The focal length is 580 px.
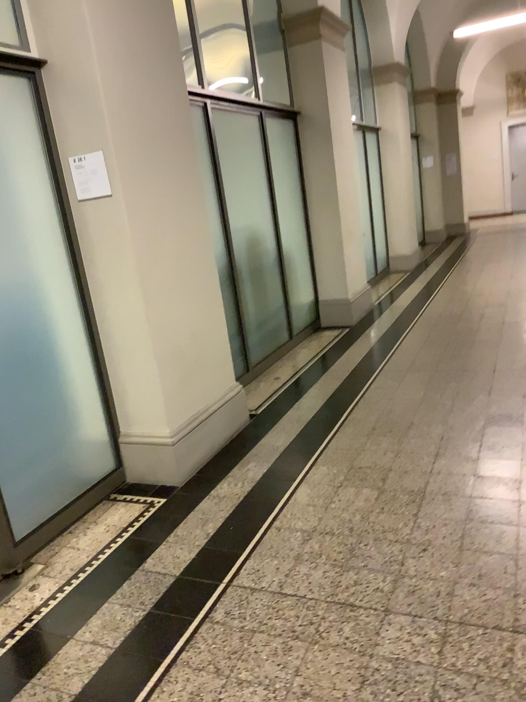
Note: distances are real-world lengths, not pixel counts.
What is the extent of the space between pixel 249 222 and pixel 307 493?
2625 mm

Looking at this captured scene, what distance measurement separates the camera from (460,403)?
3.64 metres

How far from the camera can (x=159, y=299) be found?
3.04 m

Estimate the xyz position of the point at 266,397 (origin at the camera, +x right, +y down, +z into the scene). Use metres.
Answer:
(0.03, 0.40, 4.27)

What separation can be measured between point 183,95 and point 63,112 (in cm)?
76

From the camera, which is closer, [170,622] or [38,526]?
[170,622]

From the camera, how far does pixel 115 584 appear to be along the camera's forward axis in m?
2.34

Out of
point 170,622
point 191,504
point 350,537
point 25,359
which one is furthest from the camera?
point 191,504

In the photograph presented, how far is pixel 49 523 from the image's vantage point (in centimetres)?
275

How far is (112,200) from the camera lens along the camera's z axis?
2.84 metres

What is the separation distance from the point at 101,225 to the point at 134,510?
4.68 feet

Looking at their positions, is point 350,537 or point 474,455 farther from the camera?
point 474,455

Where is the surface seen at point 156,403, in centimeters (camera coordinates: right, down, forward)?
(-56, 32, 308)

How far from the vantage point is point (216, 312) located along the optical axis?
359 cm

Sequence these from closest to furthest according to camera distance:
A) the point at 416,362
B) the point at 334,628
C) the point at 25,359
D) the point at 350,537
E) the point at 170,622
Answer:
the point at 334,628
the point at 170,622
the point at 350,537
the point at 25,359
the point at 416,362

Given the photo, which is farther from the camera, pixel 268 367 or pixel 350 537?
pixel 268 367

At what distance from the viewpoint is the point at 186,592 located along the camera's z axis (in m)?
2.23

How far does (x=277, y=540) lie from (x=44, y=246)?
1.76m

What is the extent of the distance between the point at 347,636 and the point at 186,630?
56cm

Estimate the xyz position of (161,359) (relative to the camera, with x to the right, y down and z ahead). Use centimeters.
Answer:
(-52, 8, 306)

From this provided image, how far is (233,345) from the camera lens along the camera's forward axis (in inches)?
163

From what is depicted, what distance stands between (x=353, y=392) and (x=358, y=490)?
4.60 ft

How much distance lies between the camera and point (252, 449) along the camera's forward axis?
3438 millimetres
